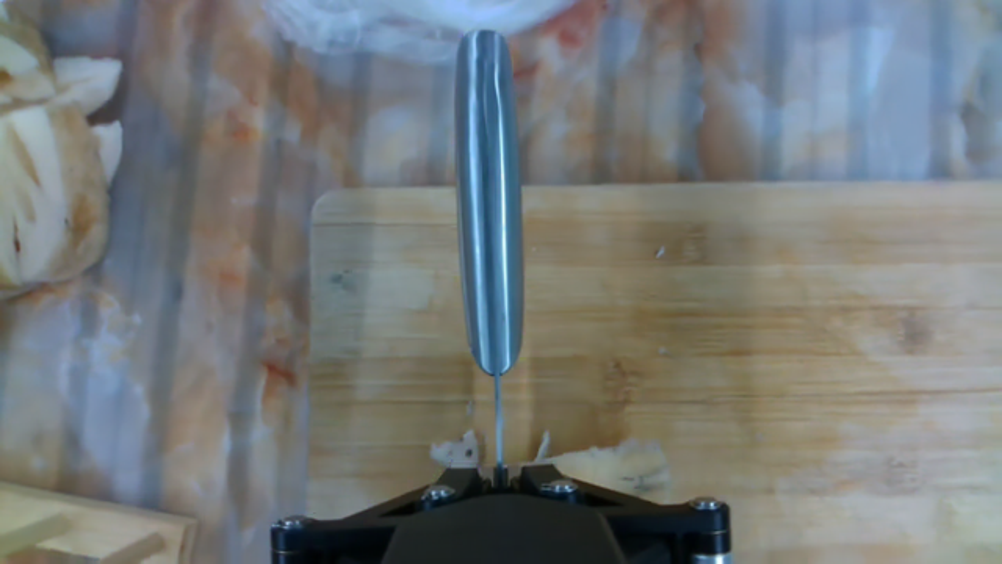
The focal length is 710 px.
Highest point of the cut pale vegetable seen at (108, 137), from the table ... 1.8 centimeters
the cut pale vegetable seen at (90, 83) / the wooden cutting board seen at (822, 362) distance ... 35.9 centimeters
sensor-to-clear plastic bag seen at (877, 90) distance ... 34.0 centimeters
